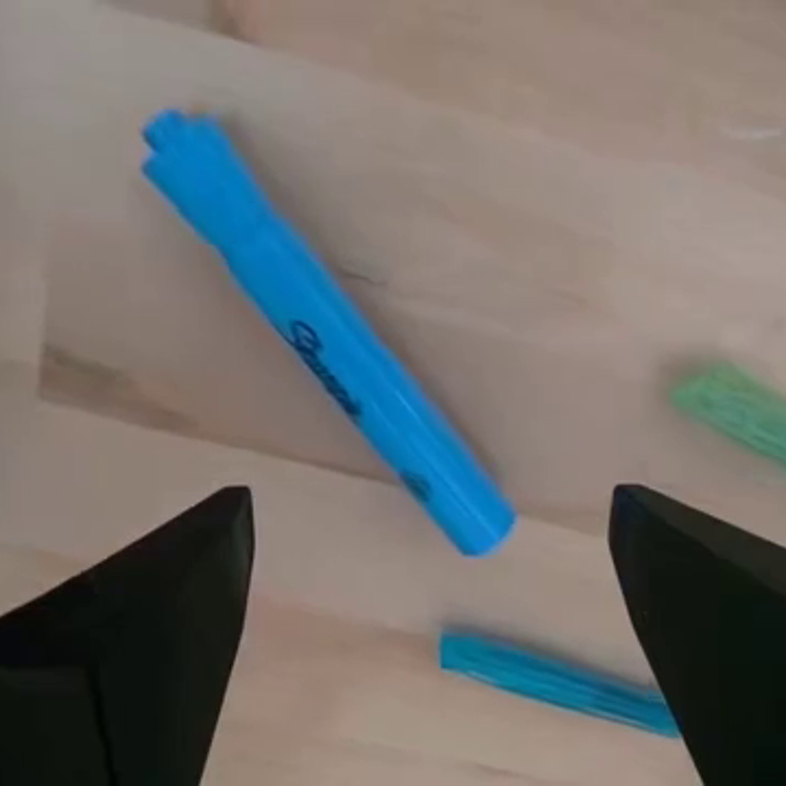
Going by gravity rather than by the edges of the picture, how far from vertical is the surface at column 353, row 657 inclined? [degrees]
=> 90 degrees
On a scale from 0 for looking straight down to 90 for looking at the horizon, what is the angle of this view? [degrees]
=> 24 degrees
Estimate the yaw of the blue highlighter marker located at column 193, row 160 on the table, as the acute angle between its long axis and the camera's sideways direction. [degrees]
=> 54 degrees
